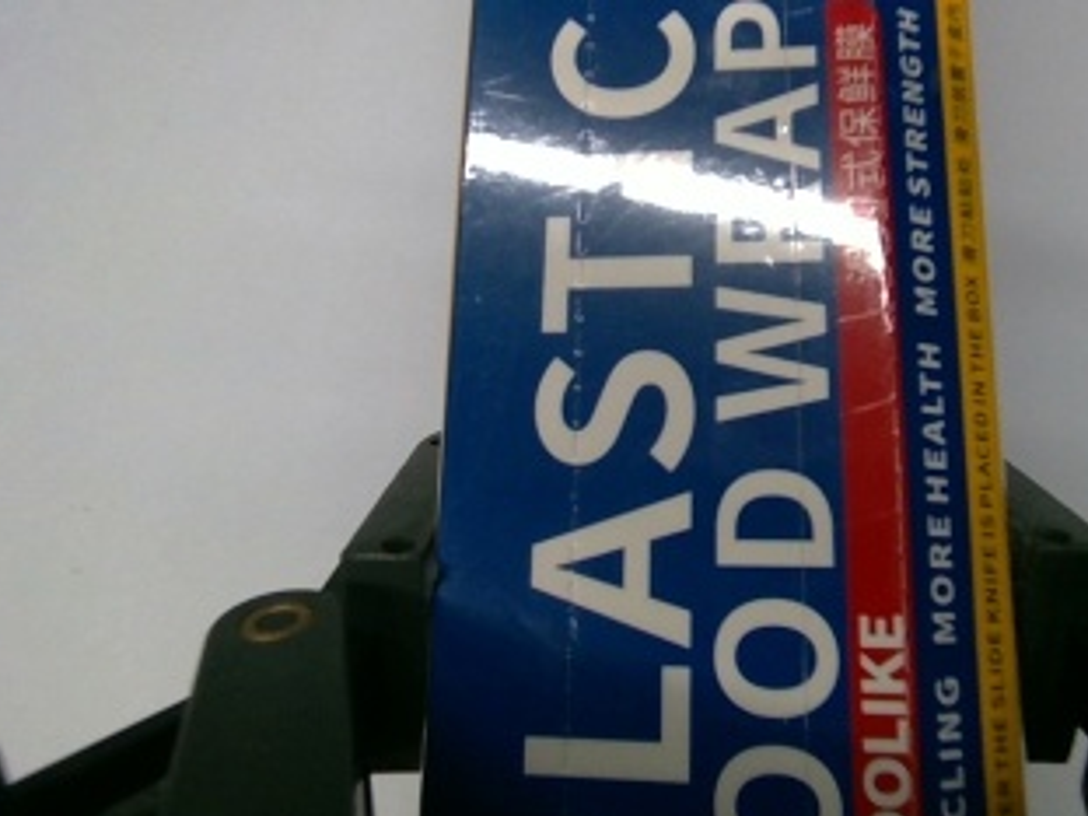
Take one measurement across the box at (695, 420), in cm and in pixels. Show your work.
Real span ≈ 5.3 cm
Edge pixels: (446, 420), (995, 420)
Apparent span = 995 − 446 = 549 px
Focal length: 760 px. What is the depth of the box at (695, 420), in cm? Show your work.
Depth = focal length × real span / apparent span = 760 × 5.3 / 549 = 7.3 cm
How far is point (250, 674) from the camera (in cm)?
6.1
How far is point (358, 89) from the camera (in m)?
0.191
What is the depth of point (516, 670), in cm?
7.1
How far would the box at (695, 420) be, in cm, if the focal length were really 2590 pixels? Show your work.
Depth = focal length × real span / apparent span = 2590 × 5.3 / 549 = 25.0 cm
